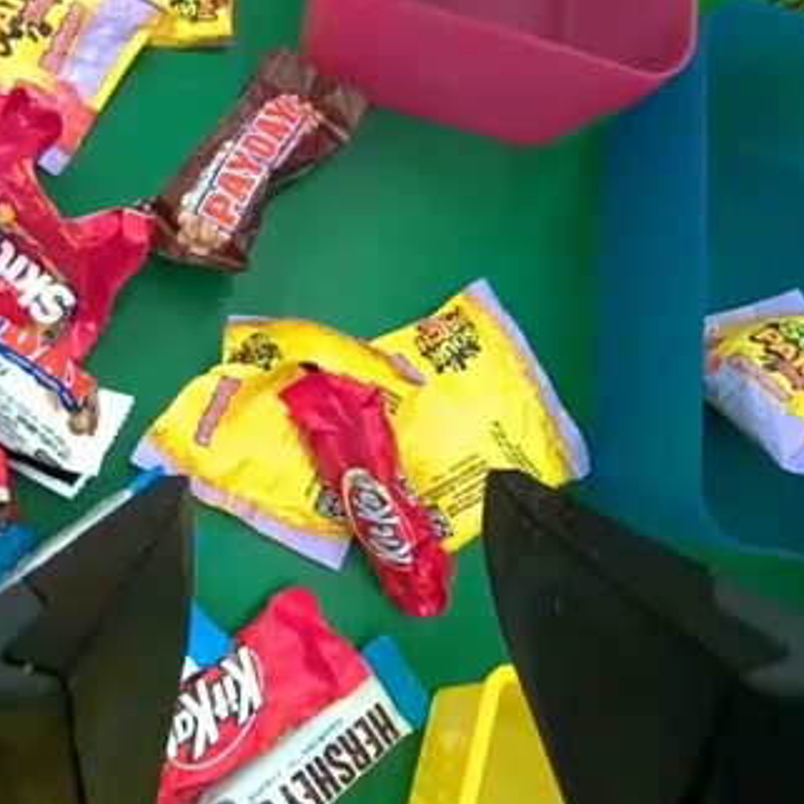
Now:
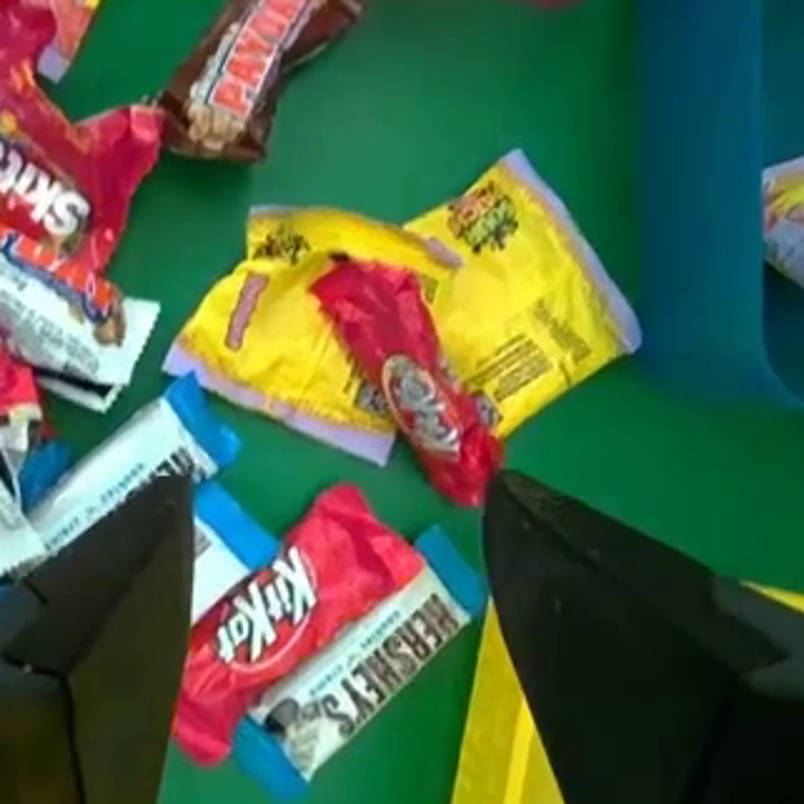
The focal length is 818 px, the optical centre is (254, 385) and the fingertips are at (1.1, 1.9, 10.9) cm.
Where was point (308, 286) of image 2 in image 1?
[278, 393]
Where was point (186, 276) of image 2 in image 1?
[162, 374]
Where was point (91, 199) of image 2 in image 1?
[77, 292]
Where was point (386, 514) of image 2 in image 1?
[337, 620]
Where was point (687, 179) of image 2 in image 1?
[638, 320]
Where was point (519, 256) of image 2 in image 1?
[479, 379]
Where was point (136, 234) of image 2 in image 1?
[117, 328]
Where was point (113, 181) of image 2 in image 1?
[100, 277]
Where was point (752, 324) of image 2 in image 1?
[692, 459]
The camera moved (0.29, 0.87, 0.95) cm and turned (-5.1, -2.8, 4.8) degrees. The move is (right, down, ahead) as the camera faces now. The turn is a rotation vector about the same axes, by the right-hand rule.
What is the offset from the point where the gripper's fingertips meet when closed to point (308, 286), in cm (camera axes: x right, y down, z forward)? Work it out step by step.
Match in image 1: (278, 393)
Lens distortion: small
Corrected for the turn = (278, 393) rotated by (5.1, 2.8, -4.8) degrees = (316, 316)
Shift in y = 316 − 286 = 30 px
Pixels from centre = 316 − 385 = -69 px
Depth = (focal length × move down − pixels from centre × move ahead) ÷ shift = (818 × 0.87 − (-69) × 0.95) ÷ 30 = (711.66 − (-65.55)) ÷ 30 = 777.21 ÷ 30 = 25.9 cm
Right of the camera = (x − centre x) × depth ÷ focal length = (308 − 254) × 25.9 ÷ 818 = 1.7 cm
Down from the camera = (y − centre y) × depth ÷ focal length = (286 − 385) × 25.9 ÷ 818 = -3.1 cm
Offset = (right, down, depth) − fingertips = (1.7, -3.1, 25.9) − (1.1, 1.9, 10.9) = (0.6, -5.0, 15.0) cm
Between the fingers? no
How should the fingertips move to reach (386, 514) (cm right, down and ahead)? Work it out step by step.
Match in image 1: (337, 620)
Lens distortion: small
Corrected for the turn = (337, 620) rotated by (5.1, 2.8, -4.8) degrees = (392, 535)
Shift in y = 535 − 514 = 21 px
Pixels from centre = 535 − 385 = 150 px
Depth = (focal length × move down − pixels from centre × move ahead) ÷ shift = (818 × 0.87 − 150 × 0.95) ÷ 21 = (711.66 − 142.5) ÷ 21 = 569.16 ÷ 21 = 27.1 cm
Right of the camera = (x − centre x) × depth ÷ focal length = (386 − 254) × 27.1 ÷ 818 = 4.4 cm
Down from the camera = (y − centre y) × depth ÷ focal length = (514 − 385) × 27.1 ÷ 818 = 4.3 cm
Offset = (right, down, depth) − fingertips = (4.4, 4.3, 27.1) − (1.1, 1.9, 10.9) = (3.3, 2.4, 16.2) cm
Between the fingers? no
